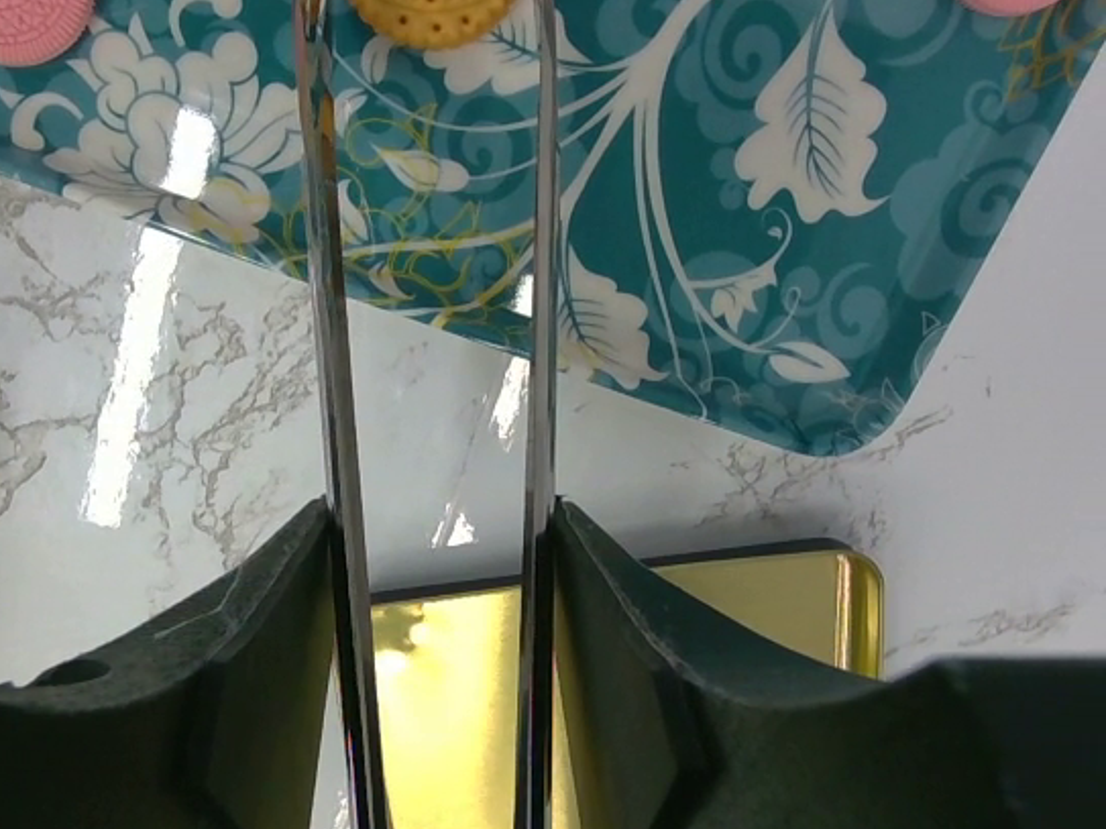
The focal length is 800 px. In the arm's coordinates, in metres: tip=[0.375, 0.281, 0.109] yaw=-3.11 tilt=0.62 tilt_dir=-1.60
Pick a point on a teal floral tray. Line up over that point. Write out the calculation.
Teal floral tray: at (805, 141)
Spot straight below the gripper: (429, 400)
Error right in the image ≈ 0.105 m
Error up in the image ≈ 0.074 m
Image right, in the arm's axes = (cos(yaw), sin(yaw)) = (cos(-3.11), sin(-3.11)) = (-1.000, -0.032)
Image up, in the arm's axes = (-sin(yaw), cos(yaw)) = (0.032, -1.000)
Move = error right × image right + error up × image up = 0.105 × (-1.000, -0.032) + 0.074 × (0.032, -1.000) = (-0.103, -0.077) m
Target = tip + move = (0.375, 0.281) + (-0.103, -0.077) = (0.272, 0.204) m
Distance to move = √((-0.103)² + (-0.077)²) = 0.129 m
Lined up before moving (within 0.02 m)? 0.129 ≥ 0.02, so no
